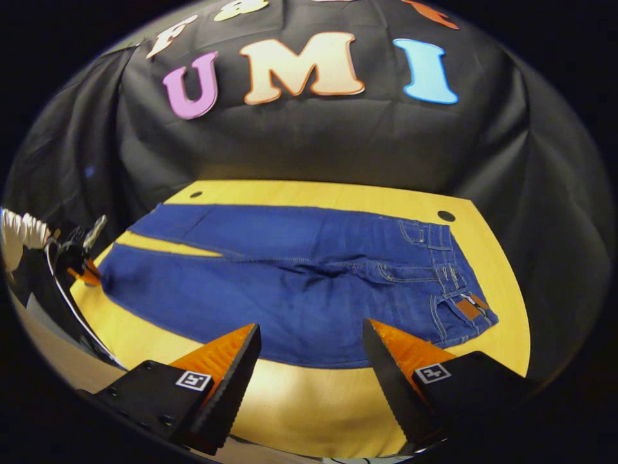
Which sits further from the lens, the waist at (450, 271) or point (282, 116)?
Point (282, 116), it's more distant.
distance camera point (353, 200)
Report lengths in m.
Roughly 0.63 meters from the viewpoint.
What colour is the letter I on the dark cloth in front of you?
The letter I is light blue.
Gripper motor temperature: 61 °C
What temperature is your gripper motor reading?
My gripper motor is reading 61 °C.
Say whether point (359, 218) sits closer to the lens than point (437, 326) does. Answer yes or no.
no
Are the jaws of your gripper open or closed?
The jaws of my gripper are open.
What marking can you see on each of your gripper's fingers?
Each finger has a small black and white square marker on it.
